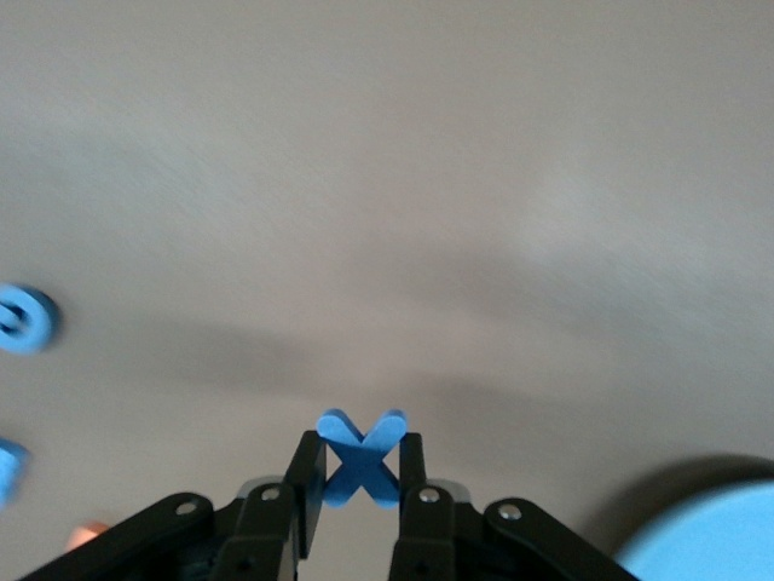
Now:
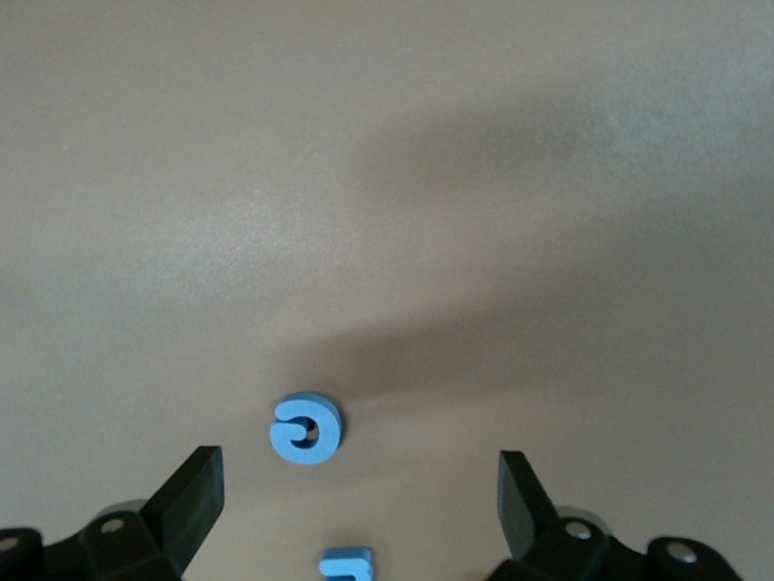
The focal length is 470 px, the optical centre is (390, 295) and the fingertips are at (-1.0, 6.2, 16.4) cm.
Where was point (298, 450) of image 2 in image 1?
[1, 333]
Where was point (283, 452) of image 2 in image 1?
out of view
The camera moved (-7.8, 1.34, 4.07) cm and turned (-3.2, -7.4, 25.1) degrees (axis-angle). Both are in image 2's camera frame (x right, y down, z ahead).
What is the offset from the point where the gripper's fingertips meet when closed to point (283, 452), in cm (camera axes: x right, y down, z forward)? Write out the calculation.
In image 1: out of view, so can't triangulate
Depth by eye ≈ 21.4 cm
Right of the camera = (x - centre x) * depth / focal length = (283 - 390) * 21.4 / 470 = -4.9 cm
Down from the camera = (y - centre y) * depth / focal length = (452 - 295) * 21.4 / 470 = 7.1 cm
From the fingertips = (right, down, depth) - fingertips = (-4.9, 7.1, 21.4) - (-1.0, 6.2, 16.4) = (-3.9, 0.9, 5.0) cm
Would closing now pinch that exact spot? no
